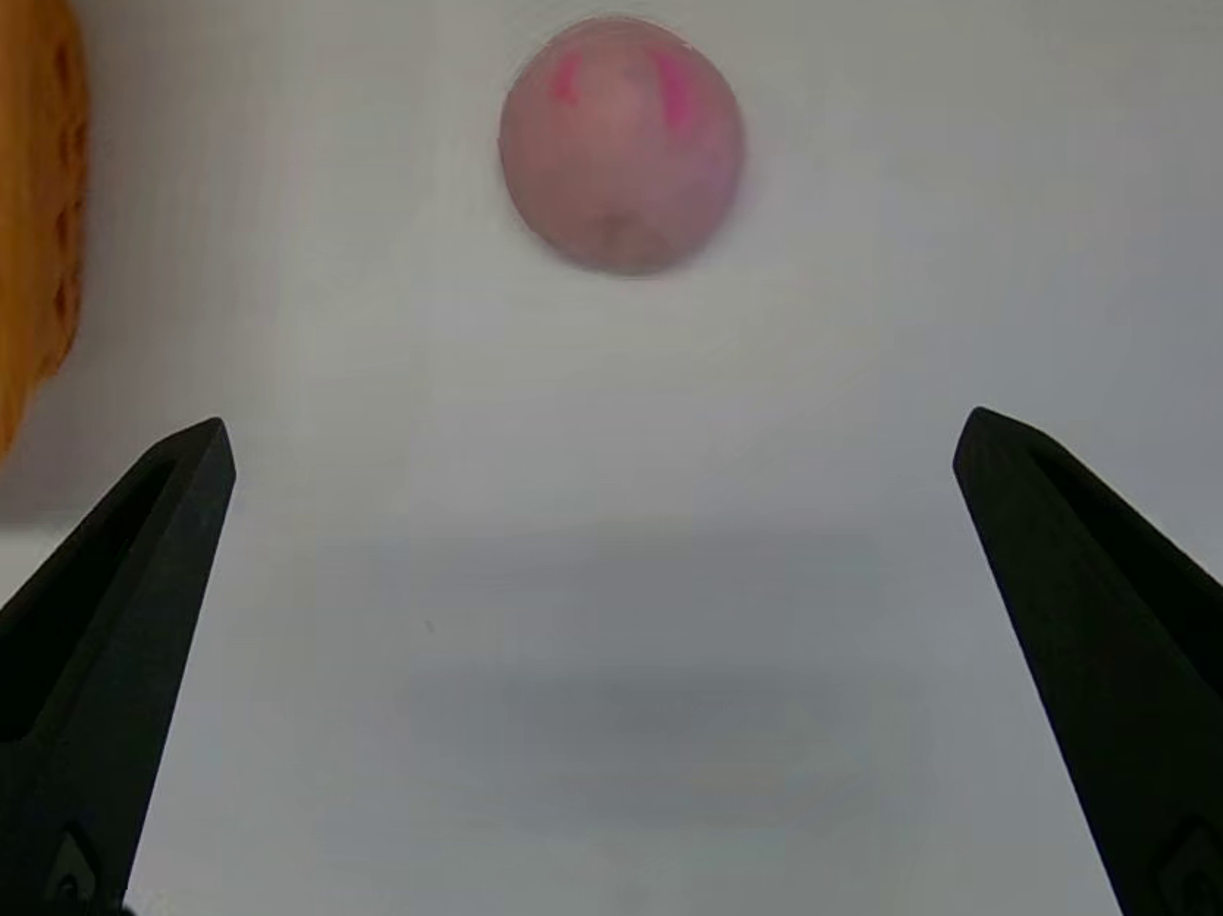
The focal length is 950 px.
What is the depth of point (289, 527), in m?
0.302
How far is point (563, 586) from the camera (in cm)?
29.5
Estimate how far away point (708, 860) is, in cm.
29.6
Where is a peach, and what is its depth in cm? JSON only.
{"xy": [623, 140], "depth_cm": 24.6}
